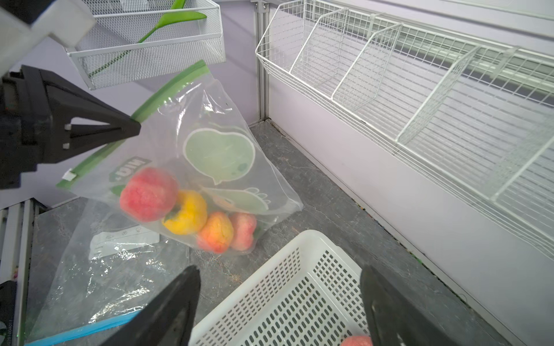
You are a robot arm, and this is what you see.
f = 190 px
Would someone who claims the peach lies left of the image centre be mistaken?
No

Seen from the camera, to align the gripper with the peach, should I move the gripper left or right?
Left

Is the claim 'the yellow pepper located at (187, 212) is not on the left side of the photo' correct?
No

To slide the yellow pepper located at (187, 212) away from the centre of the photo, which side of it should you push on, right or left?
Right

